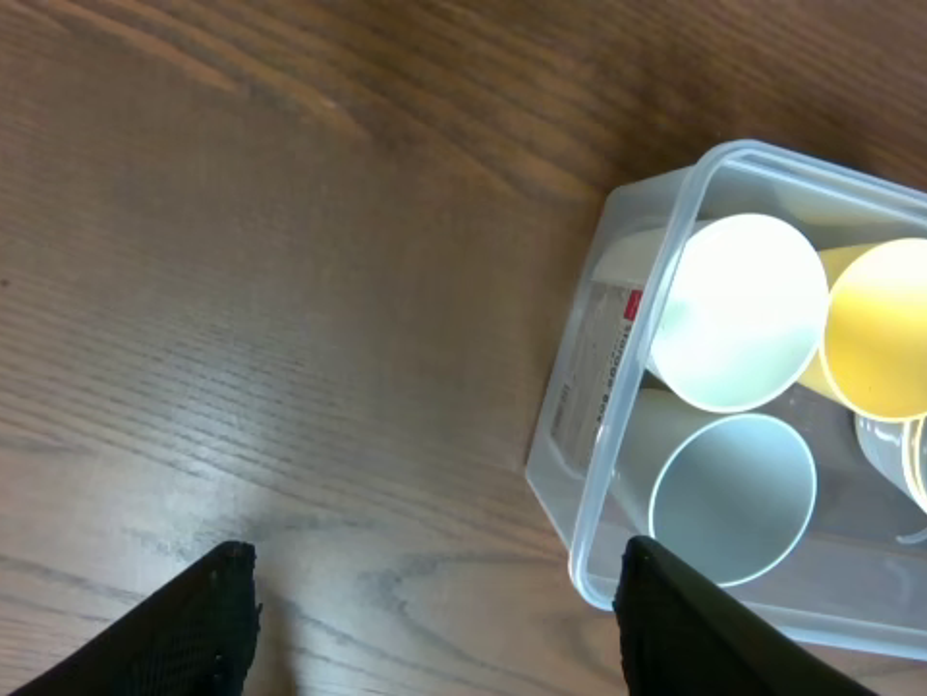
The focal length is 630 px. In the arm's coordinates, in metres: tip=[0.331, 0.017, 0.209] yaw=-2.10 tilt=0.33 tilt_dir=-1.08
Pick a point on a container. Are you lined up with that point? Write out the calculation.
Container: pixel (885, 588)
Spot straight below the gripper: (341, 341)
Error right in the picture ≈ 0.301 m
Error up in the picture ≈ -0.142 m
Picture right, in the arm's axes = (cos(yaw), sin(yaw)) = (cos(-2.10), sin(-2.10)) = (-0.505, -0.863)
Picture up, in the arm's axes = (-sin(yaw), cos(yaw)) = (0.863, -0.505)
Move = error right × picture right + error up × picture up = 0.301 × (-0.505, -0.863) + (-0.142) × (0.863, -0.505) = (-0.275, -0.188) m
Goal = tip + move = (0.331, 0.017) + (-0.275, -0.188) = (0.056, -0.171) m
Length of the move = √((-0.275)² + (-0.188)²) = 0.333 m
Lined up (within 0.02 m)? 0.333 ≥ 0.02, so no
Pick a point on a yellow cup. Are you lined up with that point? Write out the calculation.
Yellow cup: pixel (906, 337)
Spot straight below the gripper: (341, 341)
Error right in the picture ≈ 0.238 m
Error up in the picture ≈ 0.011 m
Picture right, in the arm's axes = (cos(yaw), sin(yaw)) = (cos(-2.10), sin(-2.10)) = (-0.505, -0.863)
Picture up, in the arm's axes = (-sin(yaw), cos(yaw)) = (0.863, -0.505)
Move = error right × picture right + error up × picture up = 0.238 × (-0.505, -0.863) + 0.011 × (0.863, -0.505) = (-0.111, -0.211) m
Goal = tip + move = (0.331, 0.017) + (-0.111, -0.211) = (0.220, -0.194) m
Length of the move = √((-0.111)² + (-0.211)²) = 0.238 m
Lined up (within 0.02 m)? 0.238 ≥ 0.02, so no
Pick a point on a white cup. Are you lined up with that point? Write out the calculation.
White cup: pixel (713, 480)
Spot straight below the gripper: (341, 341)
Error right in the picture ≈ 0.167 m
Error up in the picture ≈ -0.058 m
Picture right, in the arm's axes = (cos(yaw), sin(yaw)) = (cos(-2.10), sin(-2.10)) = (-0.505, -0.863)
Picture up, in the arm's axes = (-sin(yaw), cos(yaw)) = (0.863, -0.505)
Move = error right × picture right + error up × picture up = 0.167 × (-0.505, -0.863) + (-0.058) × (0.863, -0.505) = (-0.134, -0.115) m
Goal = tip + move = (0.331, 0.017) + (-0.134, -0.115) = (0.197, -0.098) m
Length of the move = √((-0.134)² + (-0.115)²) = 0.177 m
Lined up (within 0.02 m)? 0.177 ≥ 0.02, so no
